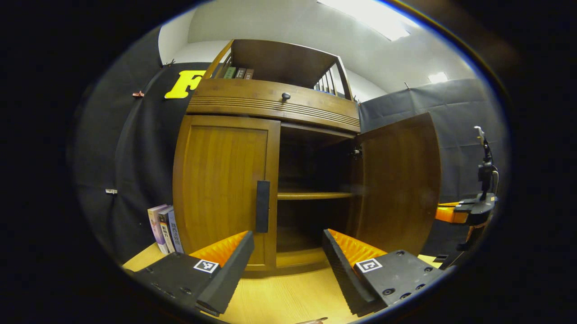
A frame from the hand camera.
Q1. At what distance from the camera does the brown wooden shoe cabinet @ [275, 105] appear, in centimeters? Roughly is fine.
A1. About 40 cm

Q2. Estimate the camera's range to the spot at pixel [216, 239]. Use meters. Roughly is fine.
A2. About 0.32 m

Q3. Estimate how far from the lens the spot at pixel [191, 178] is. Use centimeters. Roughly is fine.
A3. About 32 cm

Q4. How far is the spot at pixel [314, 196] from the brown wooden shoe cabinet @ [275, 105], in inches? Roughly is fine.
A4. About 13 in

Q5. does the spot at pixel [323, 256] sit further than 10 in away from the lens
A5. Yes

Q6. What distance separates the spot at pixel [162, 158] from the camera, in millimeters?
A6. About 620 mm

